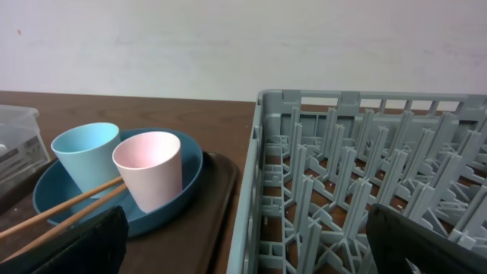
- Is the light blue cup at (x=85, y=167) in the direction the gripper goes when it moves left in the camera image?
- yes
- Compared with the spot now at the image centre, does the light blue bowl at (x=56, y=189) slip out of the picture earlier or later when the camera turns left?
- later
